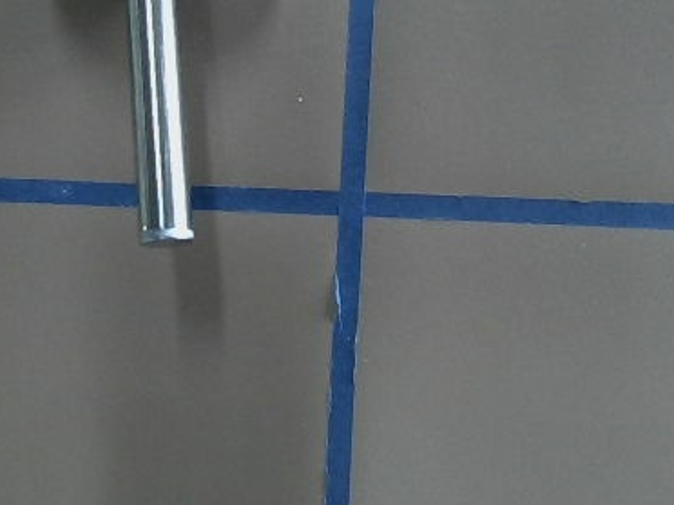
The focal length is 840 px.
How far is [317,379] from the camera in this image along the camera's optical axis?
1.104 ft

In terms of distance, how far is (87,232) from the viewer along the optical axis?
1.132 feet

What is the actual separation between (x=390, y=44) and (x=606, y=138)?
3.64 inches

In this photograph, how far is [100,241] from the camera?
1.130ft

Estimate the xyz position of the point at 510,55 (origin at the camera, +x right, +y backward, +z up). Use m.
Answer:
(0.068, -0.328, 0.078)

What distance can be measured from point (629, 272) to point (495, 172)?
0.211 feet

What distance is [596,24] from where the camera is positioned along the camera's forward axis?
32.4 centimetres

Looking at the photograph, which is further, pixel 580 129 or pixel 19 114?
pixel 19 114

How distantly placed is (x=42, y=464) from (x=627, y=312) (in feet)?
0.795

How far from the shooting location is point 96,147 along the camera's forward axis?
34.4cm

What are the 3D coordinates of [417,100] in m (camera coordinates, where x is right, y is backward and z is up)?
(0.032, -0.331, 0.061)

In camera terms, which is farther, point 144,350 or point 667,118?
point 144,350

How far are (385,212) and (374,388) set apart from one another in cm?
7.0

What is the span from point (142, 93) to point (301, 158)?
7.2 centimetres

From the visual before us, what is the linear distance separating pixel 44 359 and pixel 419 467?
6.24 inches

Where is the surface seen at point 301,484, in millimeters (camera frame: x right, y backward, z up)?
(-14, -337, -92)

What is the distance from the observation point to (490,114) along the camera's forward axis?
1.079ft

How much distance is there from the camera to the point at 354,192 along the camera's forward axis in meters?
0.334

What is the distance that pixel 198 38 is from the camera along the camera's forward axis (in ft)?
1.113

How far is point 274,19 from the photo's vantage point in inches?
13.23
